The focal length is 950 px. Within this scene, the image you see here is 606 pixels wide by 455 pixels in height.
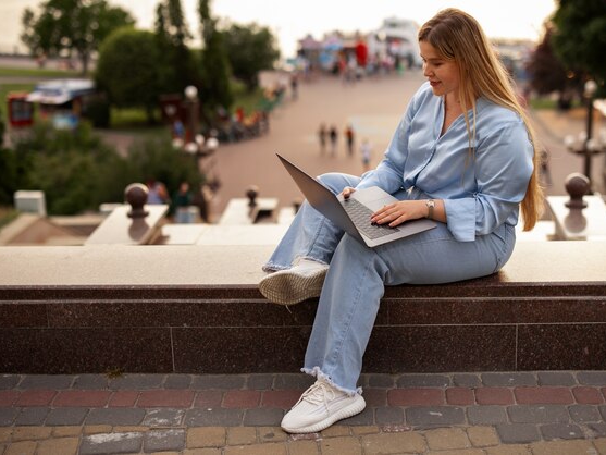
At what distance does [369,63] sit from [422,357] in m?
62.4

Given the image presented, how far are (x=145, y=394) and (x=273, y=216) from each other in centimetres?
831

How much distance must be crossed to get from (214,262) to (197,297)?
338 mm

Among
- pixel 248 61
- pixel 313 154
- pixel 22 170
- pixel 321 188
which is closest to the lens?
pixel 321 188

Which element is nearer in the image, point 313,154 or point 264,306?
point 264,306

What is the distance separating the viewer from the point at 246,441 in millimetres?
3777

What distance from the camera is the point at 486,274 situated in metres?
4.26

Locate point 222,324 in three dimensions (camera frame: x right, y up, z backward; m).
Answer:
(-0.37, -0.44, -4.34)

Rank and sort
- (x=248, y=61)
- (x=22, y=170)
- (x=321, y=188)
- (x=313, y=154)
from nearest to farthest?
(x=321, y=188), (x=22, y=170), (x=313, y=154), (x=248, y=61)

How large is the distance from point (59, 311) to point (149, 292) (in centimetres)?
43

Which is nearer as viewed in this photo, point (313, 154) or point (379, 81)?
point (313, 154)

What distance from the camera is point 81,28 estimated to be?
199 ft

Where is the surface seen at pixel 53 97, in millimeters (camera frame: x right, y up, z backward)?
(-11890, 6206, -45502)

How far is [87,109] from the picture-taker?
43439 mm

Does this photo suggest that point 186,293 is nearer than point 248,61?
Yes

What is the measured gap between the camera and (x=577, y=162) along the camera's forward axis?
3149cm

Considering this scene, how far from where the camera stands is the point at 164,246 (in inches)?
195

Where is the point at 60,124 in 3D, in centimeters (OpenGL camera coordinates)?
(-982, 416, -3859)

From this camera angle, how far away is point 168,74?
132 ft

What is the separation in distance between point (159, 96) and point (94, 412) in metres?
37.5

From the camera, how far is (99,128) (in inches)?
1690

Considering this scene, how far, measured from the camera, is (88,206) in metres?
22.2

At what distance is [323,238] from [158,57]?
37.5 m
